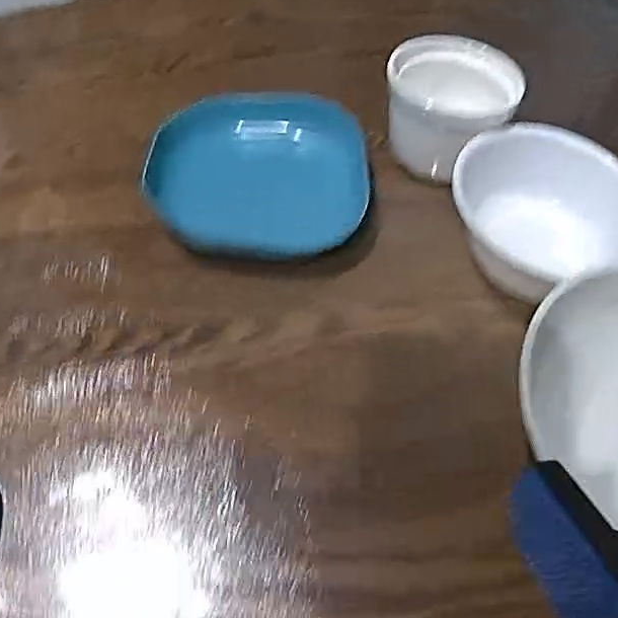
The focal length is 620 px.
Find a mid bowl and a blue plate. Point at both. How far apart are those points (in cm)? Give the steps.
Mid bowl: pixel (554, 212), depth ≈ 37.7 cm
Blue plate: pixel (258, 186), depth ≈ 41.0 cm
Offset in the image plane ≈ 19.6 cm
Depth offset = 41.0 - 37.7 = 3.3 cm
Straight-line distance = sqrt(offset in the image plane^2 + depth offset^2) = sqrt(19.6^2 + 3.3^2) = 19.9 cm
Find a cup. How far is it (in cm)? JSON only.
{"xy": [454, 105], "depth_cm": 38.7}
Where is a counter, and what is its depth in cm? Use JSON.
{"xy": [221, 359], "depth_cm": 33.8}
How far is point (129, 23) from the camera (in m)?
0.557
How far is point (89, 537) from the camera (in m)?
0.278
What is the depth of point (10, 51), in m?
0.542
